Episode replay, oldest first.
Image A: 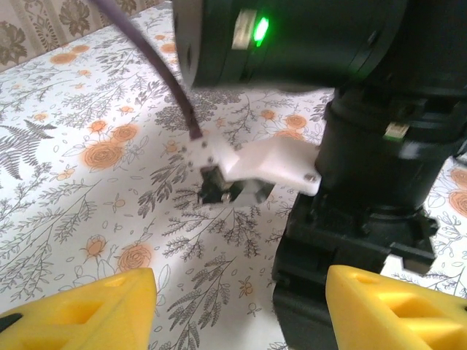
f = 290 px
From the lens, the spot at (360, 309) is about 6.6 cm away.
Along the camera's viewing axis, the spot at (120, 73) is 44.8 cm out.
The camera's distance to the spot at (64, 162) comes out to 31.4 cm.
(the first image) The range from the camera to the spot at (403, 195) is 12.6 cm.
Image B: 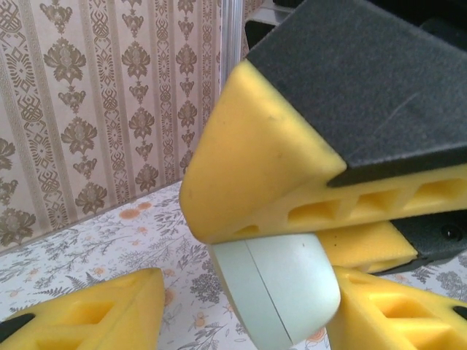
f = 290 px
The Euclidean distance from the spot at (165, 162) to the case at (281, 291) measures 70.1 cm.
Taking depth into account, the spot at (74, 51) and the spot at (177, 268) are 41.8 cm apart.
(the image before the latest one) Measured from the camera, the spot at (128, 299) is 7.6 cm away.
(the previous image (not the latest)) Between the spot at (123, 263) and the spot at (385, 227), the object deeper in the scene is the spot at (123, 263).
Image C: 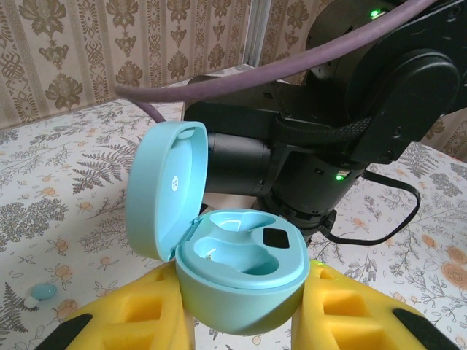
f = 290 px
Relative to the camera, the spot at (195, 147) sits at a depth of 10.0 cm.
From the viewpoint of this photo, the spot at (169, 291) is 7.1 cm away.
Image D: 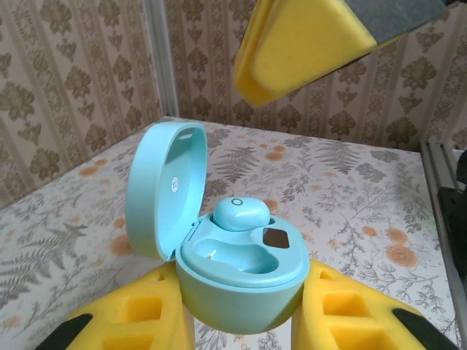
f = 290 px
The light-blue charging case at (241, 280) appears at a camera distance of 6.7 cm.
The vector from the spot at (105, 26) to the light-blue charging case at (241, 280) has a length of 78.7 cm.
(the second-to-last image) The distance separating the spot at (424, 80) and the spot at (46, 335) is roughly 34.3 cm.
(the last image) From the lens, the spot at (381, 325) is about 5.7 cm away.
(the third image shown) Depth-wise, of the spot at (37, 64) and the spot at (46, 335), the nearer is the spot at (46, 335).
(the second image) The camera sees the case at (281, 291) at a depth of 6.9 cm.
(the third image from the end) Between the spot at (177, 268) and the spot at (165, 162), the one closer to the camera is the spot at (177, 268).
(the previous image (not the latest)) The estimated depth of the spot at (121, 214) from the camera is 37.1 cm.
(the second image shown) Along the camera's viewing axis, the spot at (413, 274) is 46.4 cm out.
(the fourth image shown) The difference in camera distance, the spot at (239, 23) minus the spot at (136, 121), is -11.4 cm.
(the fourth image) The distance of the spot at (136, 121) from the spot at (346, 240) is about 67.0 cm.
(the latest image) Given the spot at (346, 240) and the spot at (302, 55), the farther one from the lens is the spot at (346, 240).
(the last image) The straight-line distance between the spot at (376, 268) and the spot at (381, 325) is 37.0 cm.
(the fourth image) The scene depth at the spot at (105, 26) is 67.7 cm.
